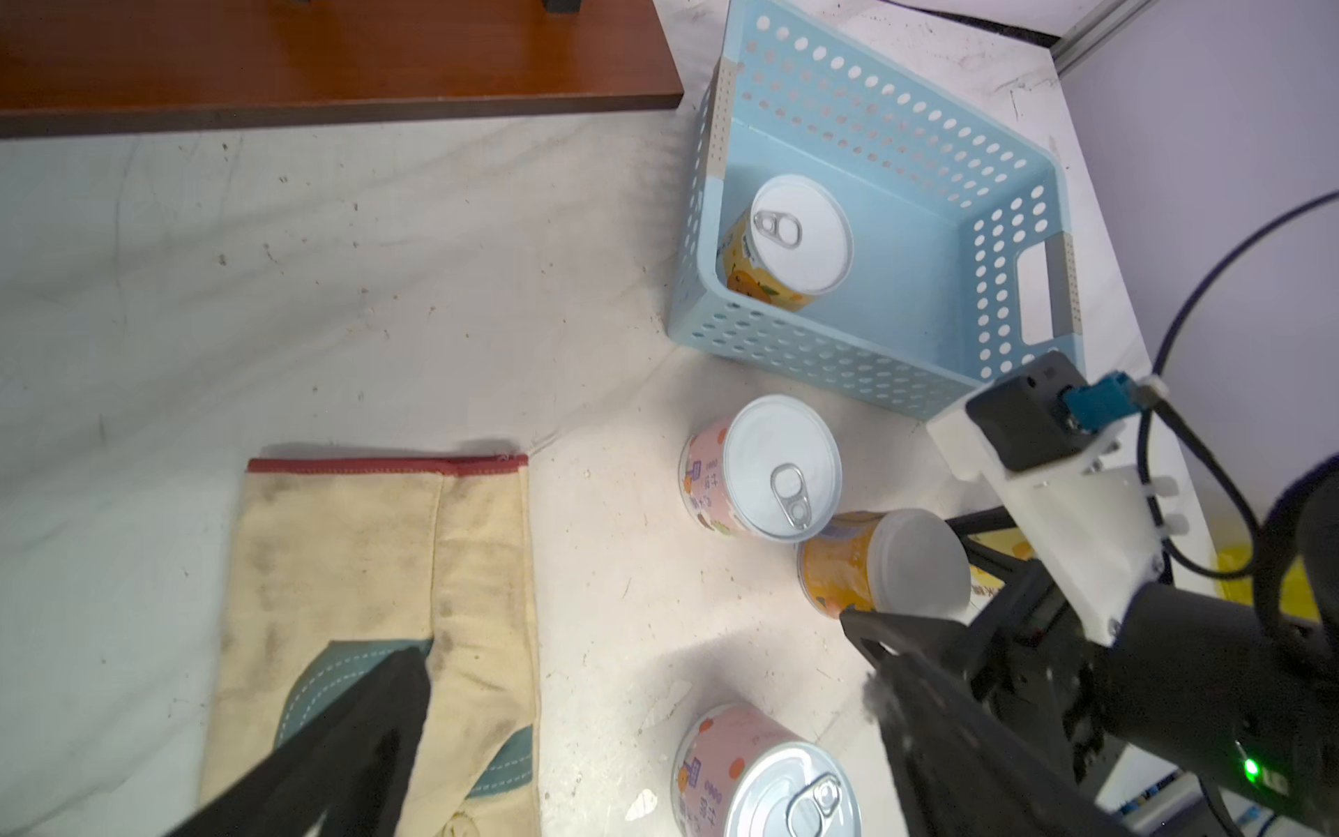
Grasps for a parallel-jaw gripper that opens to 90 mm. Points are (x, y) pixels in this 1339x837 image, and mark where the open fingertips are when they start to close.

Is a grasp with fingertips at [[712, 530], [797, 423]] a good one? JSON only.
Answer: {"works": false, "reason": "blocked"}

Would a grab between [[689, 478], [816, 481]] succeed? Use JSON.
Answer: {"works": false, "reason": "blocked"}

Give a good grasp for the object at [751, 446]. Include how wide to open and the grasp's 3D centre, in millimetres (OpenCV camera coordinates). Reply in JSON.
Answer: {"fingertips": [[738, 398], [773, 553]], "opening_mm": 90, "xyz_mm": [59, 35, 286]}

